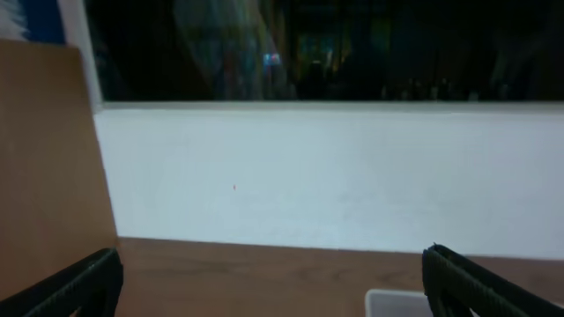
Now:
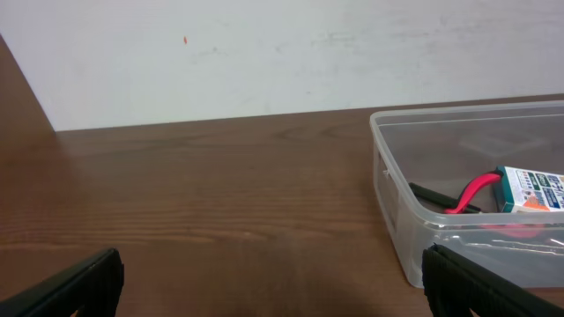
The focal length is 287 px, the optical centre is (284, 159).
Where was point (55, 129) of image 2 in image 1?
[119, 235]
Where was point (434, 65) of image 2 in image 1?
[425, 223]
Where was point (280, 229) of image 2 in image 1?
out of view
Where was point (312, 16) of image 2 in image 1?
[331, 181]
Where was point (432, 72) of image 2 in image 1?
[424, 228]
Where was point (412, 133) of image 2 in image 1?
[398, 305]
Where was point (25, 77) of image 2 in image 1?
[110, 196]
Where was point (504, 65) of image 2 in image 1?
[483, 229]
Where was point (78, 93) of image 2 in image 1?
[145, 211]
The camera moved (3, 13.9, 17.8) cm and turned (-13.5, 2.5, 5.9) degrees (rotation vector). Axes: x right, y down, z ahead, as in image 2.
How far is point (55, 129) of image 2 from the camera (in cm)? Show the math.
In image 1: (119, 235)
Lens distortion: small
Without the rotation = (119, 235) rotated by (13.5, -2.5, -5.9) degrees = (114, 184)
Parallax in x = 114 - 55 = 59 px
Pixels from centre = 114 - 284 = -170 px
Depth = (focal length × move right - pixels from centre × move ahead) / parallax = (287 × 3 - (-170) × 17.8) / 59 = (861 - (-3026)) / 59 = 3887 / 59 = 65.9 cm
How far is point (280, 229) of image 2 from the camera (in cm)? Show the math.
In image 1: out of view, so can't triangulate
Depth ≈ 33.5 cm
